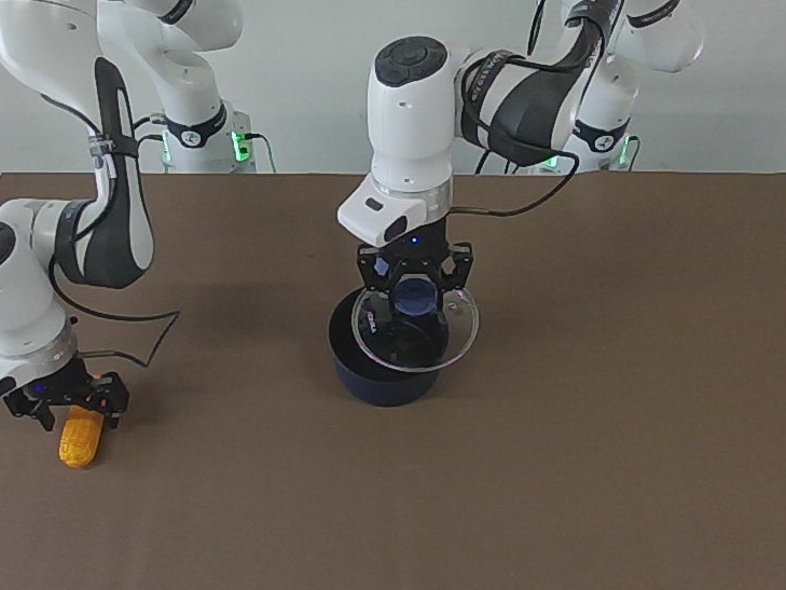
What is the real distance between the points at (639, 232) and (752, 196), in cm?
24.7
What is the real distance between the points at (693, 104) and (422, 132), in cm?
159.7
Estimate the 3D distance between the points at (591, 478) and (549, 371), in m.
0.170
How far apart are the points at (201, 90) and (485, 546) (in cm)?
92.5
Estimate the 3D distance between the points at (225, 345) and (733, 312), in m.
0.809
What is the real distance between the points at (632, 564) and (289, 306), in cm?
61.2
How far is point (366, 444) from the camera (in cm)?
92.7
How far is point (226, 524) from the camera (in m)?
0.860
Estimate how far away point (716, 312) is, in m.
1.063
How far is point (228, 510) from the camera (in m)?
0.869
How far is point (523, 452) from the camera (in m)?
0.923
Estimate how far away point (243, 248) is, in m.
1.138
